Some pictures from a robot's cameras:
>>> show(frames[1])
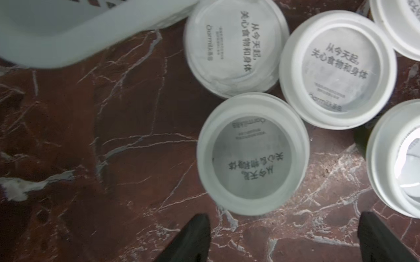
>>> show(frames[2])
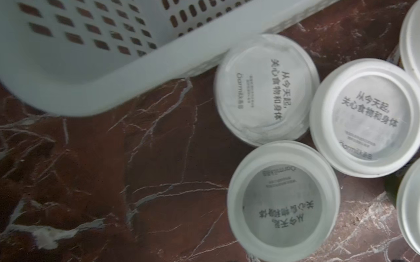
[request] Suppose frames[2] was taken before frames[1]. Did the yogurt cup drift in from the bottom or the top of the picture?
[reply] The bottom
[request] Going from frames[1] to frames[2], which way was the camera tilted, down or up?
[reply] Up
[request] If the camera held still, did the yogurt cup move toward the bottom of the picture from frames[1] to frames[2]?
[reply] Yes
